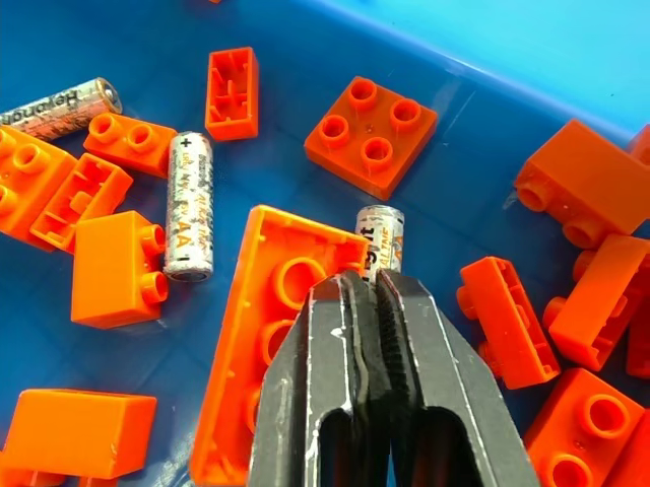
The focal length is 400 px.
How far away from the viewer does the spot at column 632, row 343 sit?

About 10.0 cm.

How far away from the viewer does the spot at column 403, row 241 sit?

About 12.2 cm.

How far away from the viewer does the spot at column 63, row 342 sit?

About 12.4 cm.

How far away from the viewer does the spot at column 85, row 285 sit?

About 11.3 cm.

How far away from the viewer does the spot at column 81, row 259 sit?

About 11.6 cm.

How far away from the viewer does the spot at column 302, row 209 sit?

About 13.0 cm.

